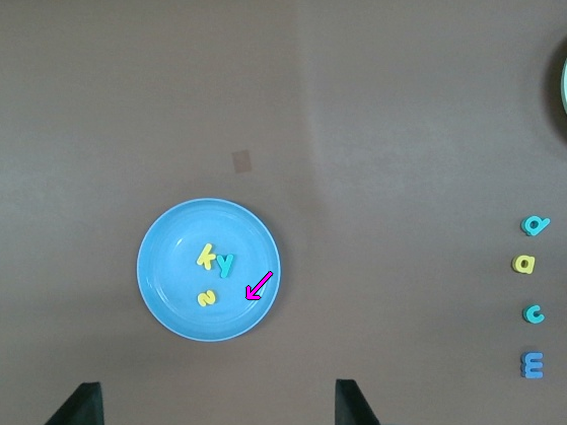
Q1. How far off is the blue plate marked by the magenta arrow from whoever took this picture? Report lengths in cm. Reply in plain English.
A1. About 55.7 centimeters.

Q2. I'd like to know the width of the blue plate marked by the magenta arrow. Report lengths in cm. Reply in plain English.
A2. My estimate is 19.9 centimeters.

